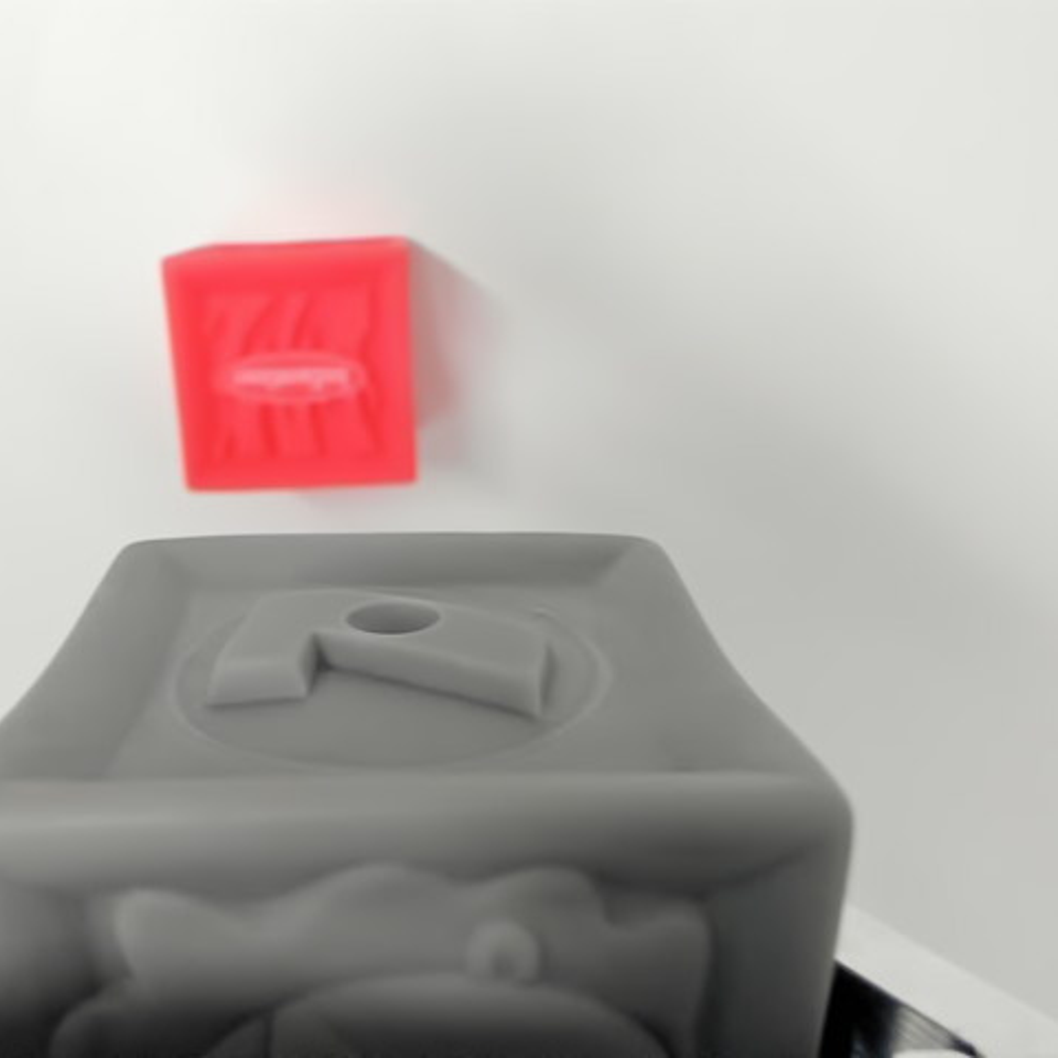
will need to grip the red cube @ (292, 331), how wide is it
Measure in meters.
That'd be about 0.053 m.
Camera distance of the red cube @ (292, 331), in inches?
9.9 in or so.
